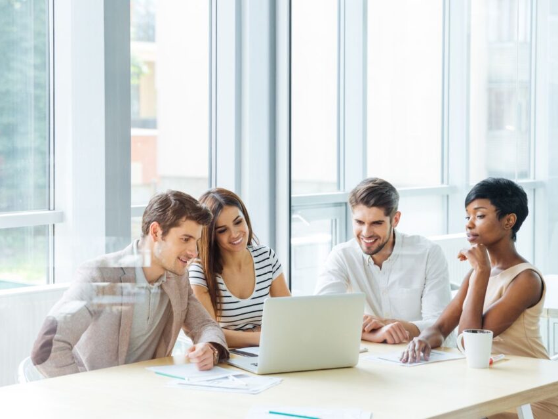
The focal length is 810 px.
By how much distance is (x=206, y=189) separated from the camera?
442 centimetres

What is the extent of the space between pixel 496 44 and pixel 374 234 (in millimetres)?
1222

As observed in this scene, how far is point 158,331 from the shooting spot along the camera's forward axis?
2.77 meters

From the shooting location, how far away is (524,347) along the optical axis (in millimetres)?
2786

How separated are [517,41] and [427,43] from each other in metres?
0.51

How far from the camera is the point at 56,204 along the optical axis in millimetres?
3430

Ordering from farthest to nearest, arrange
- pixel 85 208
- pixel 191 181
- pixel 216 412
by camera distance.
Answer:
pixel 191 181
pixel 85 208
pixel 216 412

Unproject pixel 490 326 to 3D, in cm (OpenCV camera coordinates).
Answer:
(71, 39, 276)

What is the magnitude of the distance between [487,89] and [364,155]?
911mm

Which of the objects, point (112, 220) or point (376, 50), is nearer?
point (112, 220)

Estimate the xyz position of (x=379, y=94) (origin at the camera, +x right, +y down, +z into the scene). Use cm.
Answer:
(54, -62, 439)

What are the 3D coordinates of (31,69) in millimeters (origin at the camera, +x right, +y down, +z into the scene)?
(-1018, -574, 3323)

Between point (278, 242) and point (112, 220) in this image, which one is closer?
point (112, 220)

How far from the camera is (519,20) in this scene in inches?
145

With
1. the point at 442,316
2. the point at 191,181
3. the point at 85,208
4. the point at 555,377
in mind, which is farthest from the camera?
the point at 191,181

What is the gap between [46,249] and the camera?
341 cm

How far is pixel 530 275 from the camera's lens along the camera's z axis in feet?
9.13

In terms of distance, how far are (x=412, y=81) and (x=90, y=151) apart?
66.8 inches

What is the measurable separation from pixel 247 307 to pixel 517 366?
3.53 ft

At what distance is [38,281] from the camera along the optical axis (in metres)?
3.32

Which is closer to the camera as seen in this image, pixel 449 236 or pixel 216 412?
pixel 216 412

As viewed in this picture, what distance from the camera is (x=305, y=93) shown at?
4.64 metres

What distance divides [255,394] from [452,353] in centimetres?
80
